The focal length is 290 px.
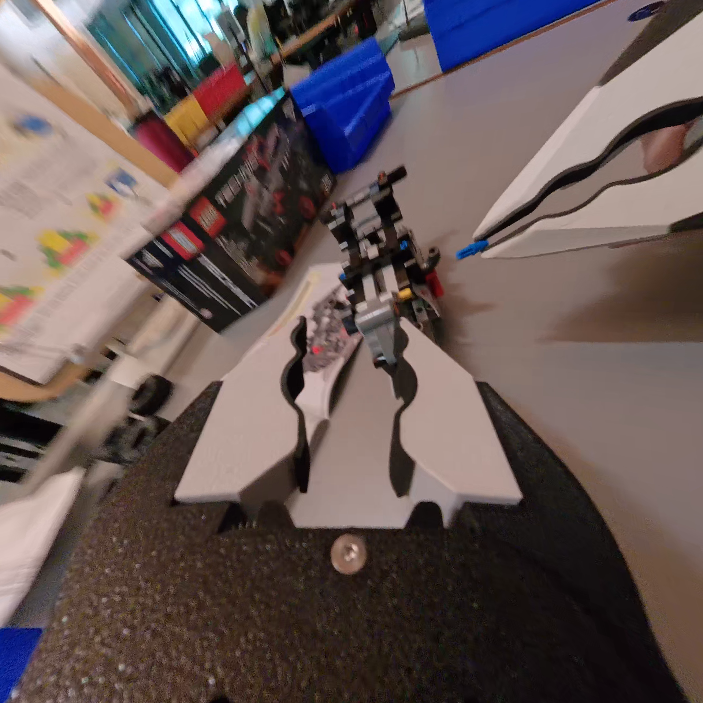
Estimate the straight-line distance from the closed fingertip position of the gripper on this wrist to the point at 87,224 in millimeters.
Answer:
410

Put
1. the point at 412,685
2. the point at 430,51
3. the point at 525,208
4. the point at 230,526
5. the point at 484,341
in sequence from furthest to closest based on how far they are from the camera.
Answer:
the point at 430,51 > the point at 484,341 > the point at 525,208 > the point at 230,526 > the point at 412,685

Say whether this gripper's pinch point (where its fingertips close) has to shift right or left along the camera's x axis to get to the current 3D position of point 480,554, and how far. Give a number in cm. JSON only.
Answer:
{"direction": "right", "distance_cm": 2.2}

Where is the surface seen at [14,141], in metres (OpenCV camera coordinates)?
(-0.385, -0.241, 0.338)

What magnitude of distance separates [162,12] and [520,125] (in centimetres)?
735.7

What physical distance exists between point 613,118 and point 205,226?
34.0 cm

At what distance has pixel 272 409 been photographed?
8.3 centimetres

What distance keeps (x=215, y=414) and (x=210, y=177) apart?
34.1 centimetres

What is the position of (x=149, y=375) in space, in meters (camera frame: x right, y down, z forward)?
(-0.269, 0.032, 0.394)

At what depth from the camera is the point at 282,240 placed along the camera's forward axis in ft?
1.36

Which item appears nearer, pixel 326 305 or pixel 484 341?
pixel 484 341

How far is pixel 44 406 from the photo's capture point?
1.67 metres

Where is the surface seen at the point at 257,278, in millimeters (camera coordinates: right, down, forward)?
(-123, -96, 386)

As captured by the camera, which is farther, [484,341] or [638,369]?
[484,341]

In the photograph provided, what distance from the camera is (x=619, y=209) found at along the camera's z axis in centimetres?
11.3

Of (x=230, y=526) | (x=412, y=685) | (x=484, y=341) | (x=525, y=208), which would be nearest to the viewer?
(x=412, y=685)

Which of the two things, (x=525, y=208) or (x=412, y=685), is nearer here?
(x=412, y=685)

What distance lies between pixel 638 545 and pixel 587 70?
495mm

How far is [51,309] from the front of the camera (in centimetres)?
33.5

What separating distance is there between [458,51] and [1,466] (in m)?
2.25

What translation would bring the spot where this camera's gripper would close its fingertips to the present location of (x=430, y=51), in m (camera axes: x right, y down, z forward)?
(0.174, -0.652, 0.502)

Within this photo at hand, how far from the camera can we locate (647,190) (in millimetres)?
109

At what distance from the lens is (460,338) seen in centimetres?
23.7

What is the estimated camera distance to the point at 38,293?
0.33 metres

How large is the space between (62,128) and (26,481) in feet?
1.67

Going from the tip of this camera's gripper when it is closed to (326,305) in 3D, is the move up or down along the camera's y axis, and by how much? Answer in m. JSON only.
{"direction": "up", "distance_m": 0.038}

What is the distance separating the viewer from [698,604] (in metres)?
0.12
